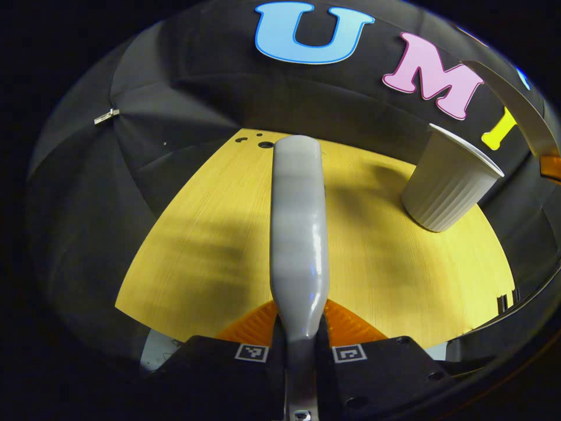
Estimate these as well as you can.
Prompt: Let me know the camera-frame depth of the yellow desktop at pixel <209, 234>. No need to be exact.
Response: 32 centimetres.

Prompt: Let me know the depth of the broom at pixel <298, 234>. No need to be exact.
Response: 11 centimetres.

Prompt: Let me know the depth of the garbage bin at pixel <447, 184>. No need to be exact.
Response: 29 centimetres.

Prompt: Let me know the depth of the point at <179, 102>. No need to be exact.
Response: 41 centimetres.

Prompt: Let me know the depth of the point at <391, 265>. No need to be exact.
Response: 30 centimetres.

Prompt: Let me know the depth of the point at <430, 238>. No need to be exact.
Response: 35 centimetres.

